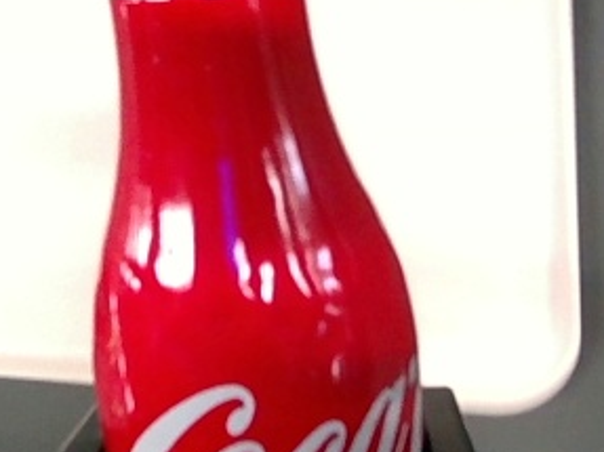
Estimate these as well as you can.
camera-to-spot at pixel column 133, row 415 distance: 11.6 cm
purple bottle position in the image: No purple bottle in this image
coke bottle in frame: Yes
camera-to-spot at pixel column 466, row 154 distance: 31.3 cm
